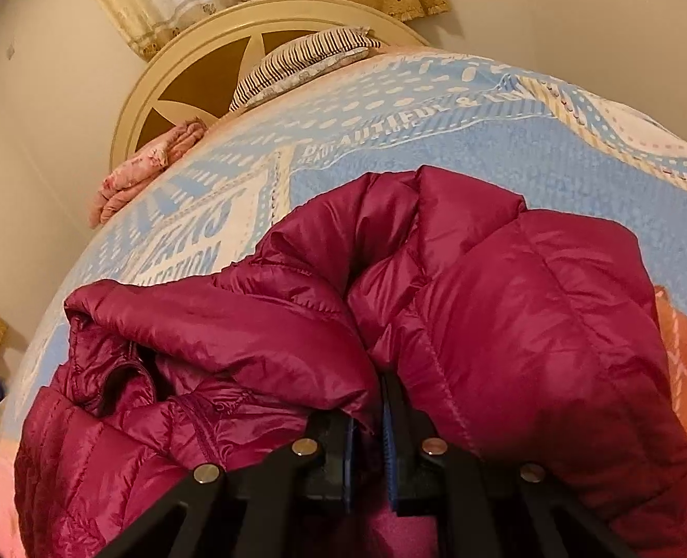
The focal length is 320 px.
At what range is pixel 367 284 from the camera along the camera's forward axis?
0.413 ft

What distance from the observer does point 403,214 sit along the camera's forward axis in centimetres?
13.0

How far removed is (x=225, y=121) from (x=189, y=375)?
1.30 meters

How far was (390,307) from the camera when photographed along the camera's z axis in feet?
0.39

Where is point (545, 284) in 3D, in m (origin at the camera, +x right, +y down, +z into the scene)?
(0.059, 0.001, 0.081)

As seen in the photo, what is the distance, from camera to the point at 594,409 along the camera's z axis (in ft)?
0.19

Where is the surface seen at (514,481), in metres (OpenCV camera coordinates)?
(0.039, 0.046, 0.055)

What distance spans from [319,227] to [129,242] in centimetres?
54.5

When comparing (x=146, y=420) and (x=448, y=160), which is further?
(x=448, y=160)

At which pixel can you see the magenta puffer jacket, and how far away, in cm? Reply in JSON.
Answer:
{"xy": [493, 318], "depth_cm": 8.6}

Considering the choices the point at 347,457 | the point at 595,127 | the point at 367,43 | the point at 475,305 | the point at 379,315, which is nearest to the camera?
the point at 347,457

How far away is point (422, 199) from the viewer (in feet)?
0.42

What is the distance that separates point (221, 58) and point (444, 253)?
1556 mm

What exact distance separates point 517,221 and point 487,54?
1647 mm

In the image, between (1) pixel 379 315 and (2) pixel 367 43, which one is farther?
(2) pixel 367 43

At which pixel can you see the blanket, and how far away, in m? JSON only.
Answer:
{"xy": [415, 157], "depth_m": 0.235}

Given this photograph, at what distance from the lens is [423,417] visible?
0.08m

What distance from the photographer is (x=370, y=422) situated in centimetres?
9.2

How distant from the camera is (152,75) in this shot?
1120 millimetres
